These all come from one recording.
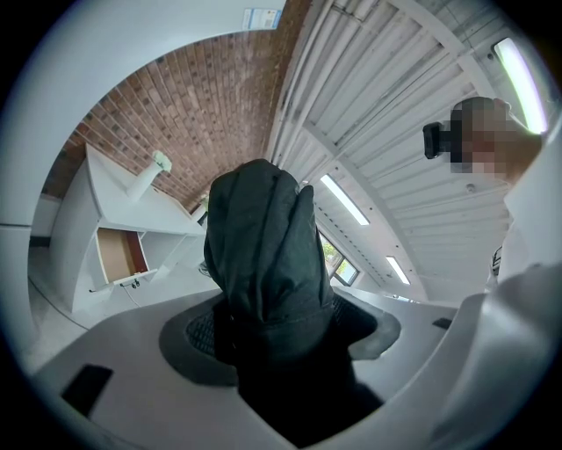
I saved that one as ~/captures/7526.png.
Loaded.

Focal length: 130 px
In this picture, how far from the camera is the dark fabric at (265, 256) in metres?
0.08 meters or so.
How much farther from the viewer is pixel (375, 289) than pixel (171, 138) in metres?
3.29 meters behind.
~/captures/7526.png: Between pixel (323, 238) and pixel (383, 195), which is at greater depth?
Pixel (323, 238) is further away.
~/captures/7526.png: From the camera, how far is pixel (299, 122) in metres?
1.51 meters, roughly.
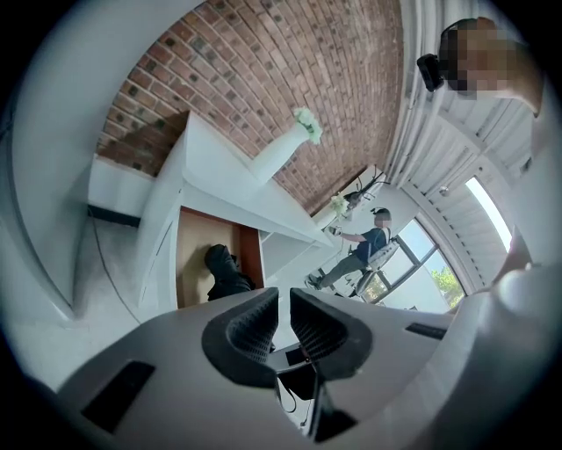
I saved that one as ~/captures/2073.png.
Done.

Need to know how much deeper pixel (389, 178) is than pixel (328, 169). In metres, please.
Close to 1.07 meters.
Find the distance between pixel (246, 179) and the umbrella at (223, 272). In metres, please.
It's about 0.25 meters.
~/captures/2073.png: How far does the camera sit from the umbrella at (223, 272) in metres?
Approximately 0.30 meters.
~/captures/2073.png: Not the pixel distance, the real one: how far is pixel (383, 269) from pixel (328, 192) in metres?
2.43 meters
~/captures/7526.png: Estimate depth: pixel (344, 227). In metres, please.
3.62 meters, roughly.
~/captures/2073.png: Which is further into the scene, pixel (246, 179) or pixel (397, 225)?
Pixel (397, 225), by depth.
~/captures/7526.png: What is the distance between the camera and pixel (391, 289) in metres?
Somewhere near 3.82 meters.
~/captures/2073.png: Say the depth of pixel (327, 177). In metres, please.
Close to 1.43 meters.
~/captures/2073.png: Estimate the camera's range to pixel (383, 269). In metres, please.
Estimated at 2.55 meters.
